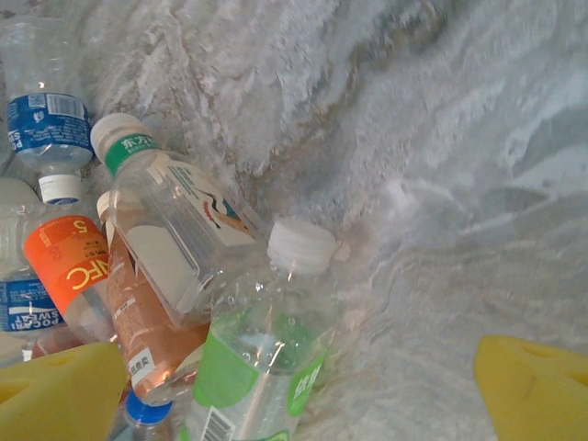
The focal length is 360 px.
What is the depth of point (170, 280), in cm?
20.1
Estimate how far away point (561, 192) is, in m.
0.146
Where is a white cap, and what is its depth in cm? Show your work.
Location: (300, 248)
Edges: (270, 236), (330, 258)
Apparent span = sqrt((330 - 270)^2 + (258 - 236)^2) = 64 px
Real span ≈ 3.1 cm
Depth = focal length * real span / apparent span = 360 * 3.1 / 64 = 17.4 cm
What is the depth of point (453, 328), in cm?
17.0
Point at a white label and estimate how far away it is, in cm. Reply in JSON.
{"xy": [193, 183], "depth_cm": 22.4}
